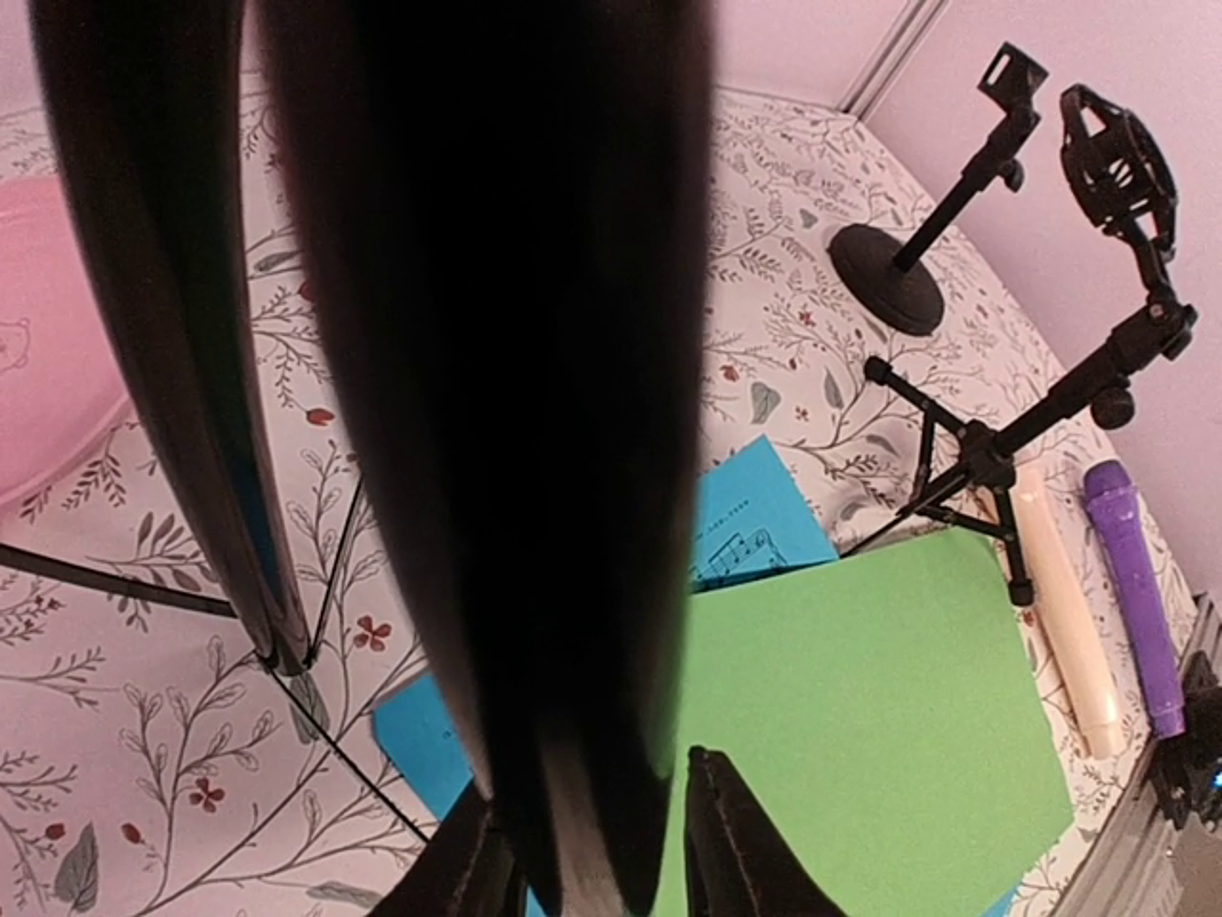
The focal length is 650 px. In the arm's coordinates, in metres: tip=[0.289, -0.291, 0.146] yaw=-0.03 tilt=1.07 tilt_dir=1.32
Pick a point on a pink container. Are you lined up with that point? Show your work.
Pink container: at (58, 325)
Spot straight below the gripper: (459, 800)
Offset right in the picture ≈ -0.218 m
Offset up in the picture ≈ 0.163 m
Picture right, in the arm's axes = (cos(yaw), sin(yaw)) = (cos(-0.03), sin(-0.03)) = (1.000, -0.030)
Picture up, in the arm's axes = (-sin(yaw), cos(yaw)) = (0.030, 1.000)
Move = offset right · picture right + offset up · picture up = -0.218 · (1.000, -0.030) + 0.163 · (0.030, 1.000) = (-0.213, 0.170) m
Target = tip + move = (0.289, -0.291) + (-0.213, 0.170) = (0.076, -0.121) m
Distance to move = √((-0.213)² + 0.170²) = 0.273 m
Lined up (within 0.02 m)? 0.273 ≥ 0.02, so no
